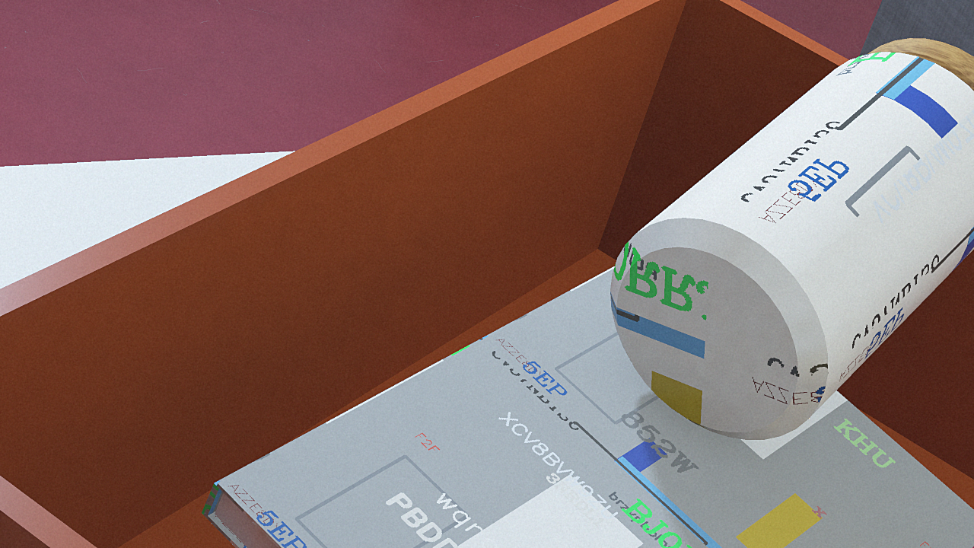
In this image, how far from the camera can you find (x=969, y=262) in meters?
0.778

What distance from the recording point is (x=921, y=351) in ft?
2.627

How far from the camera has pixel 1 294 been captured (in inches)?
21.61

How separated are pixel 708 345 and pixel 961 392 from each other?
0.665ft

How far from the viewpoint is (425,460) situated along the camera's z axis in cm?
60.3

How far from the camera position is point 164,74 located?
7.859 feet

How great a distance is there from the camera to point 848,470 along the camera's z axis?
0.663m

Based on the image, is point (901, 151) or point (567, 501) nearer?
point (567, 501)

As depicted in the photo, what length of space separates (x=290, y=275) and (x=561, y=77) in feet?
0.456

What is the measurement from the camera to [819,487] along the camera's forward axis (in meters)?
0.653

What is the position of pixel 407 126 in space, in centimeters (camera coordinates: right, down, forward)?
(-2.4, -4.4, 67.2)

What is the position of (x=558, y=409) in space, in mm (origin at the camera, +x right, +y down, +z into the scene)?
(20, 38, 637)

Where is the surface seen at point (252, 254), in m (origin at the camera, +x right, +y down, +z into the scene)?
(-0.066, -0.005, 0.633)

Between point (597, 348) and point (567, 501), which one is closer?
point (567, 501)

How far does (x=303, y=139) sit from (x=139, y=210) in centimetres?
155.8

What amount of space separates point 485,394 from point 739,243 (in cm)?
8.4

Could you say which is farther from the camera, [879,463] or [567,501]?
[879,463]

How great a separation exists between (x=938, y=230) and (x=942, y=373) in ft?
0.509

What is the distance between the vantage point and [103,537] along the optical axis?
2.126 ft

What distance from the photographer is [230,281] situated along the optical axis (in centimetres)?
63.1

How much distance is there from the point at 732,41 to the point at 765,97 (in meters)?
0.023
